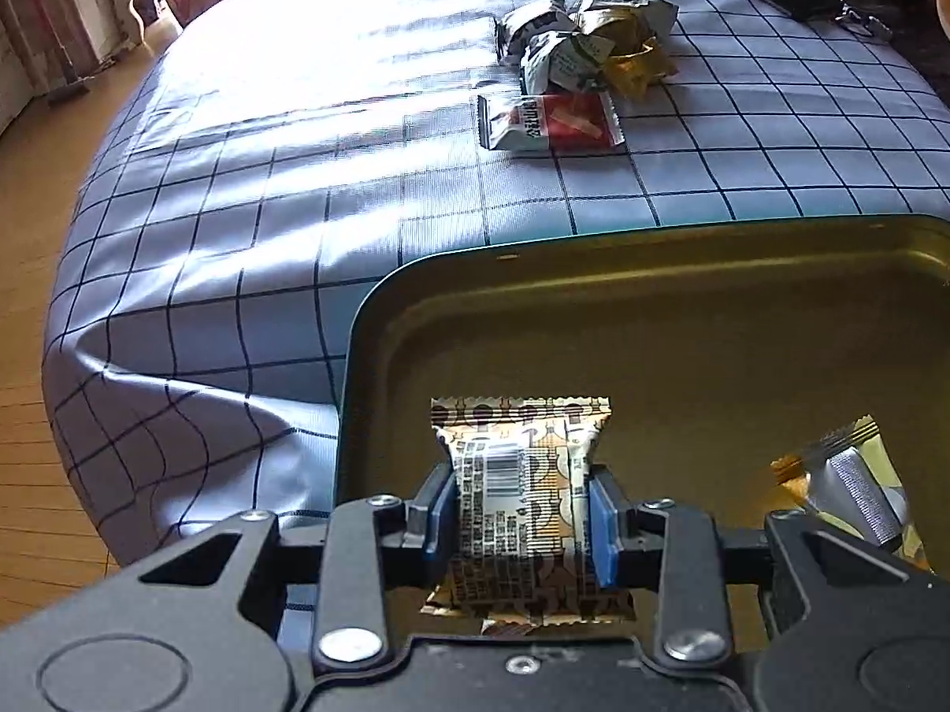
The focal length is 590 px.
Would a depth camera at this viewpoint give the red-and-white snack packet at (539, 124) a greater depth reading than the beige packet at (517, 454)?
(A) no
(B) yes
B
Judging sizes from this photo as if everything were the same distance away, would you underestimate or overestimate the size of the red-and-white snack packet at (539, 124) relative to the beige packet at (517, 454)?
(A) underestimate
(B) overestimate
A
